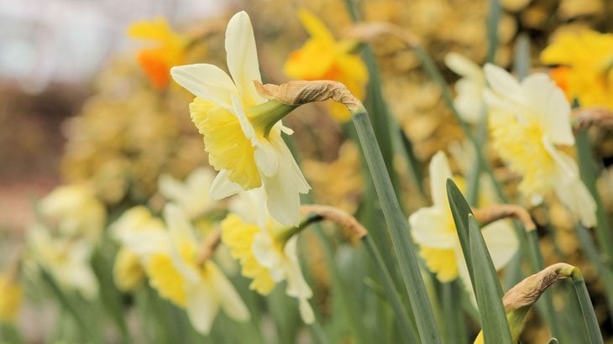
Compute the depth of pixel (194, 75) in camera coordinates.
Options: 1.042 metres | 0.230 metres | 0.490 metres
0.490 metres

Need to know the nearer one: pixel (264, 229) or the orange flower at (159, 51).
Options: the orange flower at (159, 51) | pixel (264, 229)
pixel (264, 229)

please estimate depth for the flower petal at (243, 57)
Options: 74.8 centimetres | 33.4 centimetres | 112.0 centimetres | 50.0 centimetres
50.0 centimetres

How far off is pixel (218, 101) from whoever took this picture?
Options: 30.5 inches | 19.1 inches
19.1 inches

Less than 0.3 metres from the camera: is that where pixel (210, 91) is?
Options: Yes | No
No

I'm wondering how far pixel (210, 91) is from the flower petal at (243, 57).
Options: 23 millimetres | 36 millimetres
23 millimetres

